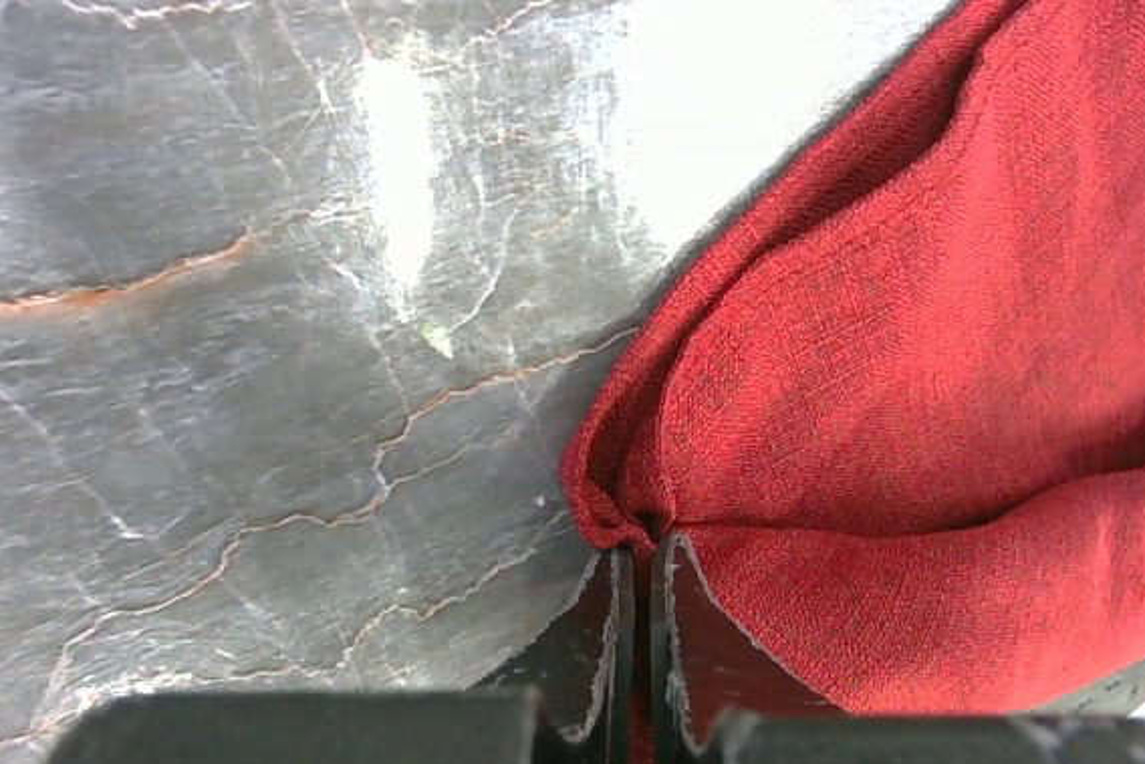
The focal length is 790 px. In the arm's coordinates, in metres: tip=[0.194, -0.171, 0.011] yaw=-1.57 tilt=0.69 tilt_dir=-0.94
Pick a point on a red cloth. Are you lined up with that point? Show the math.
Red cloth: pixel (906, 406)
Spot straight below the gripper: (627, 537)
Gap right in the picture ≈ 0.075 m
Gap up in the picture ≈ 0.010 m
Picture right, in the arm's axes = (cos(yaw), sin(yaw)) = (cos(-1.57), sin(-1.57)) = (0.001, -1.000)
Picture up, in the arm's axes = (-sin(yaw), cos(yaw)) = (1.000, 0.001)
Move = gap right · picture right + gap up · picture up = 0.075 · (0.001, -1.000) + 0.010 · (1.000, 0.001) = (0.010, -0.075) m
New position = tip + move = (0.194, -0.171) + (0.010, -0.075) = (0.204, -0.246) m
Distance to move = √(0.010² + (-0.075)²) = 0.076 m
Lined up (within 0.02 m)? 0.076 ≥ 0.02, so no
